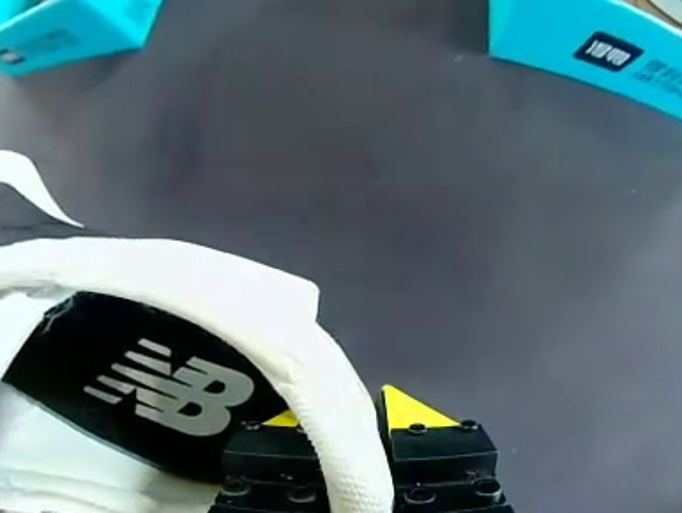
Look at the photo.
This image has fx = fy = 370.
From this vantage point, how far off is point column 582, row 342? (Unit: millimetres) Approximately 315 mm.
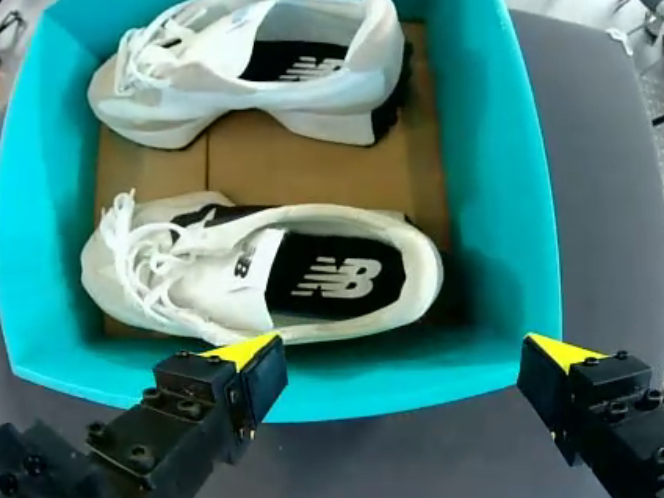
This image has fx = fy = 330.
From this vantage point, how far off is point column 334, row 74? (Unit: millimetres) Approximately 174 mm.
